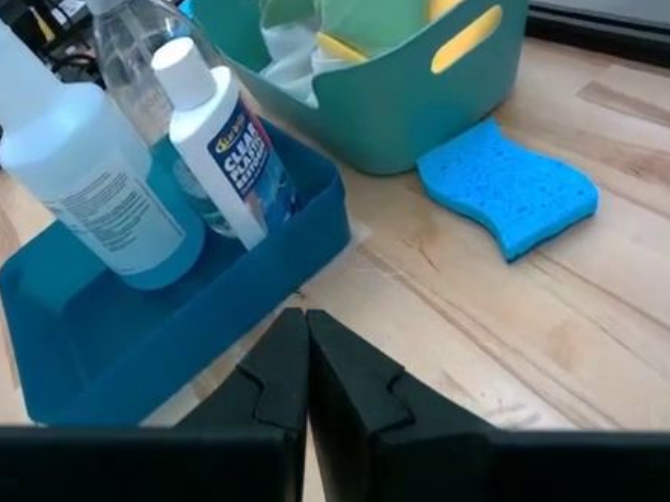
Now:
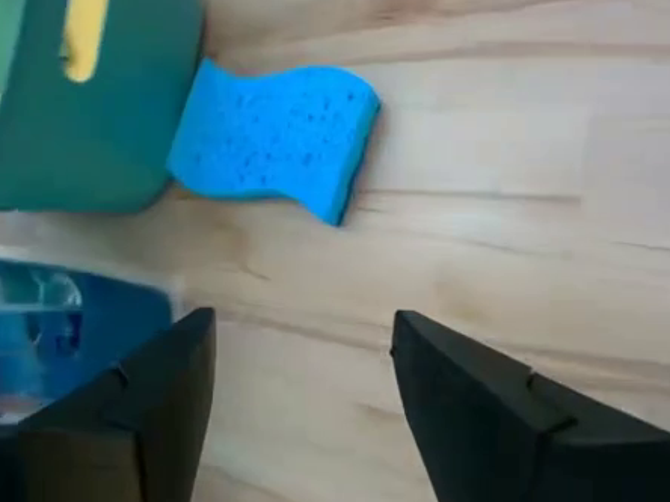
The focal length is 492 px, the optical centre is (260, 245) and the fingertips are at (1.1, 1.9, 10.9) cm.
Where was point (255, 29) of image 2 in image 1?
[539, 126]
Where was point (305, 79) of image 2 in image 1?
[555, 166]
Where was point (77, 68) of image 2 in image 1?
[436, 65]
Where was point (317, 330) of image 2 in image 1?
[446, 313]
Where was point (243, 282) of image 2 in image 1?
[414, 257]
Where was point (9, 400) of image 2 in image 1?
[253, 197]
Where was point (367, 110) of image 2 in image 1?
[586, 207]
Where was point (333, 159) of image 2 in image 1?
[540, 219]
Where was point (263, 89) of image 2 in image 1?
[521, 156]
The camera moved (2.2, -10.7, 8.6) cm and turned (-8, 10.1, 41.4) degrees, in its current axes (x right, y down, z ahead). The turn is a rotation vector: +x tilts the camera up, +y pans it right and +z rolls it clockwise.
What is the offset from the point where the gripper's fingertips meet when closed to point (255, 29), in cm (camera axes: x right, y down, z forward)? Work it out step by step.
Match in image 1: (539, 126)
Lens distortion: small
Without the rotation = (539, 126) rotated by (8, -10.1, -41.4) degrees = (287, -64)
Shift in y = -64 - 29 = -93 px
Pixels from centre = -64 - 245 = -309 px
Depth = (focal length · move down - pixels from centre · move ahead) / shift = (492 · (-10.7) - (-309) · 8.6) / (-93) = (-5264.4 - (-2657.4)) / (-93) = -2607 / (-93) = 28.0 cm
Right of the camera = (x - centre x) · depth / focal length = (255 - 260) · 28.0 / 492 = -0.3 cm
Down from the camera = (y - centre y) · depth / focal length = (29 - 245) · 28.0 / 492 = -12.3 cm
Offset = (right, down, depth) - fingertips = (-0.3, -12.3, 28.0) - (1.1, 1.9, 10.9) = (-1.4, -14.2, 17.1) cm
Between the fingers? no
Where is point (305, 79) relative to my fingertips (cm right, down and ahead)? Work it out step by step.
Match in image 1: (555, 166)
Lens distortion: small
Without the rotation = (555, 166) rotated by (8, -10.1, -41.4) degrees = (323, -39)
Shift in y = -39 - 79 = -118 px
Pixels from centre = -39 - 245 = -284 px
Depth = (focal length · move down - pixels from centre · move ahead) / shift = (492 · (-10.7) - (-284) · 8.6) / (-118) = (-5264.4 - (-2442.4)) / (-118) = -2822 / (-118) = 23.9 cm
Right of the camera = (x - centre x) · depth / focal length = (305 - 260) · 23.9 / 492 = 2.2 cm
Down from the camera = (y - centre y) · depth / focal length = (79 - 245) · 23.9 / 492 = -8.1 cm
Offset = (right, down, depth) - fingertips = (2.2, -8.1, 23.9) - (1.1, 1.9, 10.9) = (1.1, -10.0, 13.0) cm
Between the fingers? no
